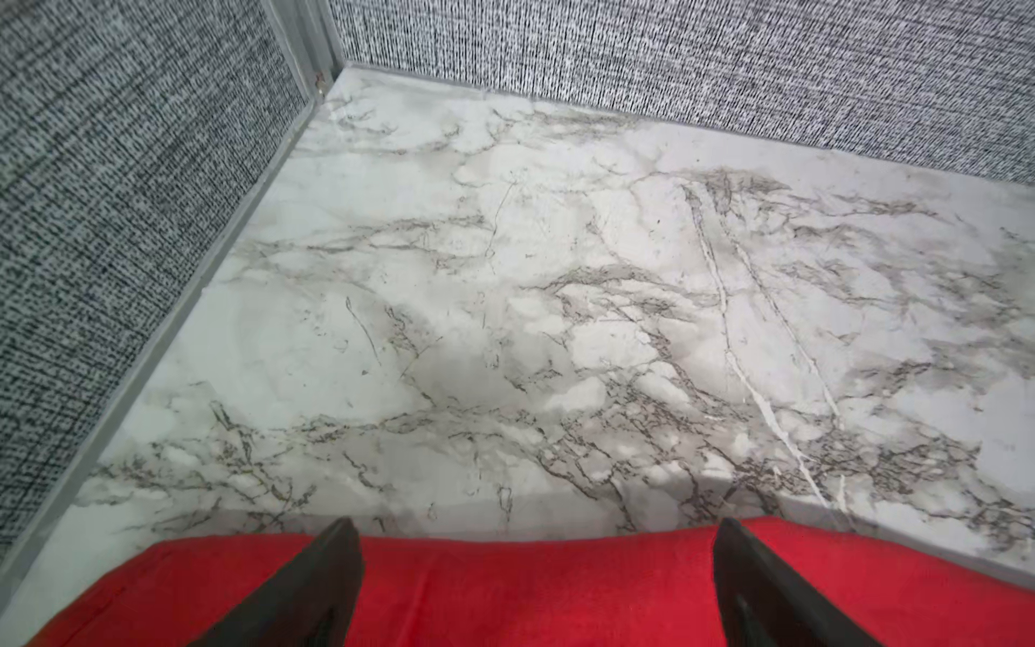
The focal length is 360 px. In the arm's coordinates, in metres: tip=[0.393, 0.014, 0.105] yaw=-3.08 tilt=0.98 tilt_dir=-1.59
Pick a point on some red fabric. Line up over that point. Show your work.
Red fabric: at (623, 591)
Going straight down, the gripper lands at: (508, 538)
Error right in the picture ~ 0.048 m
Error up in the picture ~ -0.019 m
Picture right, in the arm's axes = (cos(yaw), sin(yaw)) = (cos(-3.08), sin(-3.08)) = (-0.998, -0.062)
Picture up, in the arm's axes = (-sin(yaw), cos(yaw)) = (0.062, -0.998)
Move = error right * picture right + error up * picture up = 0.048 * (-0.998, -0.062) + (-0.019) * (0.062, -0.998) = (-0.049, 0.016) m
New position = tip + move = (0.393, 0.014) + (-0.049, 0.016) = (0.344, 0.030) m
Length of the move = sqrt((-0.049)**2 + 0.016**2) = 0.052 m
Lined up to begin with (within 0.02 m)? 0.052 >= 0.02, so no
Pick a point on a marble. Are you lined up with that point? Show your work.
Marble: at (537, 319)
Going straight down, the gripper lands at: (508, 538)
Error right in the picture ~ 0.017 m
Error up in the picture ~ 0.120 m
Picture right, in the arm's axes = (cos(yaw), sin(yaw)) = (cos(-3.08), sin(-3.08)) = (-0.998, -0.062)
Picture up, in the arm's axes = (-sin(yaw), cos(yaw)) = (0.062, -0.998)
Move = error right * picture right + error up * picture up = 0.017 * (-0.998, -0.062) + 0.120 * (0.062, -0.998) = (-0.010, -0.121) m
New position = tip + move = (0.393, 0.014) + (-0.010, -0.121) = (0.383, -0.107) m
Length of the move = sqrt((-0.010)**2 + (-0.121)**2) = 0.121 m
Lined up (within 0.02 m)? 0.121 >= 0.02, so no
